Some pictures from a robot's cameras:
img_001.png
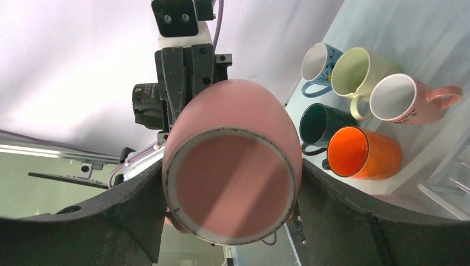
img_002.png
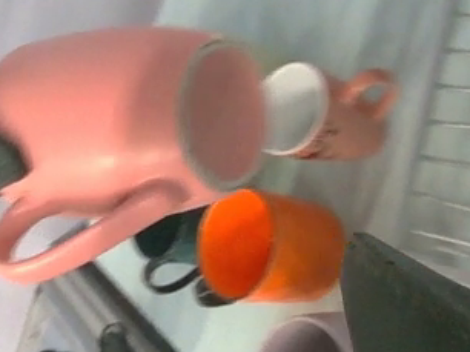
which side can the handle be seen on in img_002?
Left.

